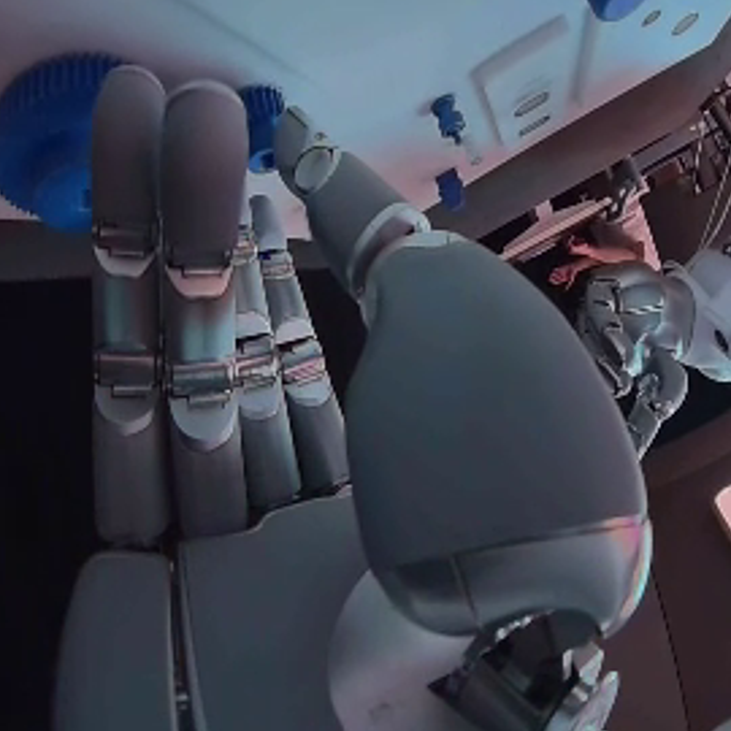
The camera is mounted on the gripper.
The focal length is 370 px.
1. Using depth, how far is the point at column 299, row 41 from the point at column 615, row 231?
roughly 180.4 cm
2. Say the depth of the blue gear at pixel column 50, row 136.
It's 6.8 cm away.
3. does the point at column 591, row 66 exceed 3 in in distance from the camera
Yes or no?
Yes
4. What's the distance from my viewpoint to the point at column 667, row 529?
Maybe 179.1 cm.
